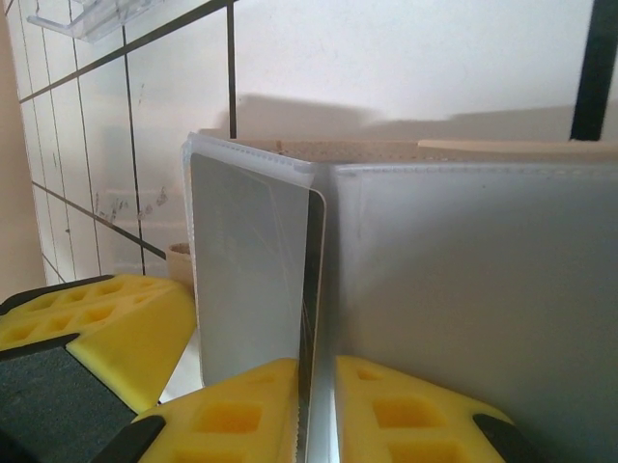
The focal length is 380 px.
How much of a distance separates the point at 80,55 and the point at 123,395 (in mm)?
232

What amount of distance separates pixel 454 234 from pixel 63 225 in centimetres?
41.8

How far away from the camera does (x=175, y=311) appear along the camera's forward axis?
13.5 centimetres

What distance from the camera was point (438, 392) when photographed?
0.230 ft

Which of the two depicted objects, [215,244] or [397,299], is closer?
[397,299]

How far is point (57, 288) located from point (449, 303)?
5.84 inches

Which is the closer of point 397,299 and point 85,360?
point 397,299

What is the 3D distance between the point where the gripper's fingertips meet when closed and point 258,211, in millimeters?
43

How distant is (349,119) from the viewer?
90 mm

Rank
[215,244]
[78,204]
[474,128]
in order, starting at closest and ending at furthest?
[474,128], [215,244], [78,204]

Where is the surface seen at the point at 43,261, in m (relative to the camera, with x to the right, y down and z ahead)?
(-0.371, 0.037, 0.529)

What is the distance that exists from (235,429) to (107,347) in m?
0.06

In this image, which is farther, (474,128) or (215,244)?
(215,244)

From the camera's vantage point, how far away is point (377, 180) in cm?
7.4

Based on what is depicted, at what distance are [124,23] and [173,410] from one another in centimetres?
19.0

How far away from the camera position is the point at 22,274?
1.767ft

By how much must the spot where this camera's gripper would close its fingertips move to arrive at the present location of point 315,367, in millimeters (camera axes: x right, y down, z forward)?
(0, -2, 0)

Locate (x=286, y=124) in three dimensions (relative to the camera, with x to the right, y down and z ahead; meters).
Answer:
(-0.006, -0.031, 0.107)

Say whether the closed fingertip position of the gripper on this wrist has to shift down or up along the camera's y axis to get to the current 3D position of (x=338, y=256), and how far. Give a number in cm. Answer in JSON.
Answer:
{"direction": "up", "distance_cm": 3.0}

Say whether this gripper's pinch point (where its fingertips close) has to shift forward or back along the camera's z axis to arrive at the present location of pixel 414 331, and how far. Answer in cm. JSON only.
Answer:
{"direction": "back", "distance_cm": 1.9}

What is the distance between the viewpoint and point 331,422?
0.10 m

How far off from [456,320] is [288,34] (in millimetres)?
83

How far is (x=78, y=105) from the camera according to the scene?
0.887ft

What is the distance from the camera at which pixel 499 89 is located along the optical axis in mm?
65

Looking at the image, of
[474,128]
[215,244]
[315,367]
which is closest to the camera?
[474,128]

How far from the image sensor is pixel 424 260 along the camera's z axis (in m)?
0.07

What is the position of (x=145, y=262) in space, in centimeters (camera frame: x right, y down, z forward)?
(-9.2, 1.5, 21.3)
